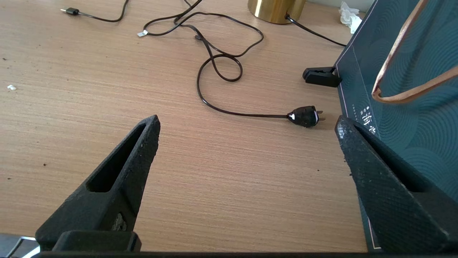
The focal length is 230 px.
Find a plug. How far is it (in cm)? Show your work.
Pixel: (304, 117)
Edge pixels: (303, 106), (308, 127)
Apparent size = sqrt((308 - 303)^2 + (127 - 106)^2) = 22 px
Real size ≈ 3.4 cm
Depth = focal length * real size / apparent size = 230 * 3.4 / 22 = 35.5 cm
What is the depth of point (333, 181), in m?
0.325
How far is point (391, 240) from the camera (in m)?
0.077
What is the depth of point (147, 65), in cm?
39.8
